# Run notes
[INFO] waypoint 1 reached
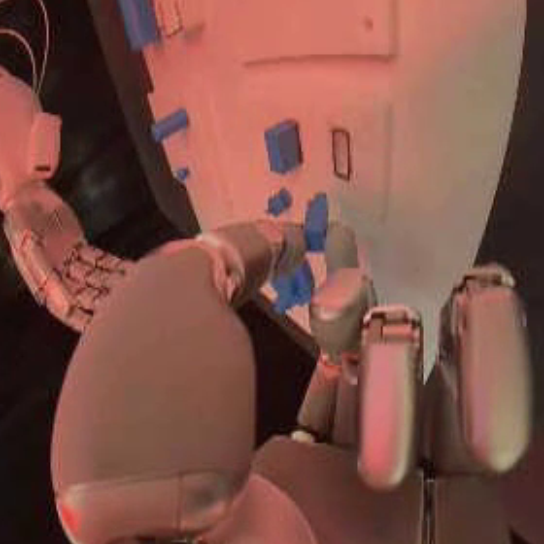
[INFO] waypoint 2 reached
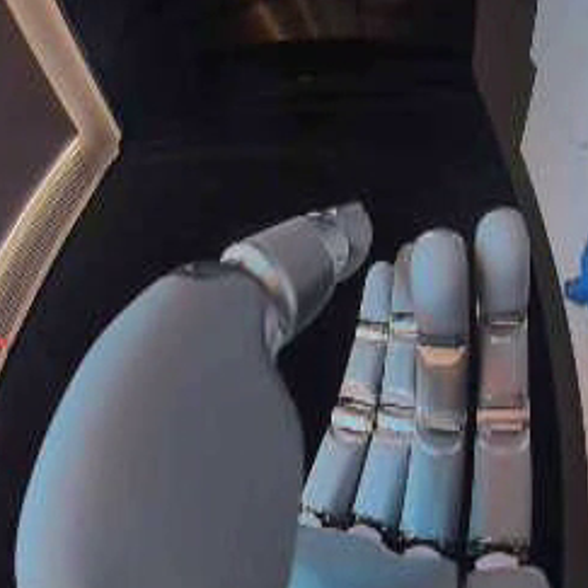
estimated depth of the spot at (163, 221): 117 cm
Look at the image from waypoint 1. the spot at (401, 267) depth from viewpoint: 14 cm
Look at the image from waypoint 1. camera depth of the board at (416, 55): 8 cm
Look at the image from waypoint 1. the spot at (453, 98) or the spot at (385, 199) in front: The spot at (453, 98)
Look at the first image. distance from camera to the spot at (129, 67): 36 cm
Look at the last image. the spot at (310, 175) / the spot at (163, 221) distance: 58 cm
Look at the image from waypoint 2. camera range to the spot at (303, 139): 111 cm
